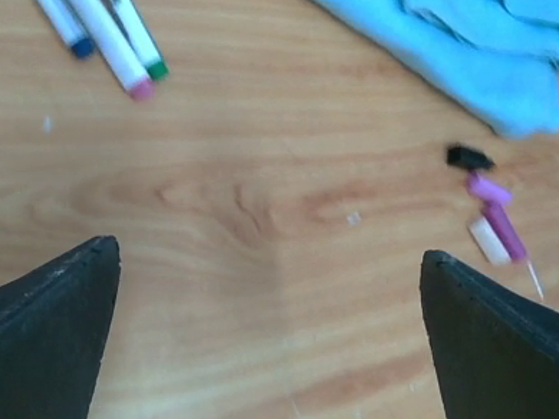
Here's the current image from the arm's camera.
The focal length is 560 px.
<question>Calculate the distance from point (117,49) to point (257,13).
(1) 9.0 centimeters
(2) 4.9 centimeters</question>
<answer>(1) 9.0 centimeters</answer>
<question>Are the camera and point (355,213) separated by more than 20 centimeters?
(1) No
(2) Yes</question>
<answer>(2) Yes</answer>
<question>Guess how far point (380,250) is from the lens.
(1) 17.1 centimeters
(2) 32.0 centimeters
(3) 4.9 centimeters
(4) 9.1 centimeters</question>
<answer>(2) 32.0 centimeters</answer>
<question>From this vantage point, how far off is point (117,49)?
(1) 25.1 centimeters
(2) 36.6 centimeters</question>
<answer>(1) 25.1 centimeters</answer>
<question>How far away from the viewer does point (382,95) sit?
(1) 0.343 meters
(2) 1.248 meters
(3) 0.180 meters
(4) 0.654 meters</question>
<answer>(1) 0.343 meters</answer>
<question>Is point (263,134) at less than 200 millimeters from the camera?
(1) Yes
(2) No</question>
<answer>(2) No</answer>
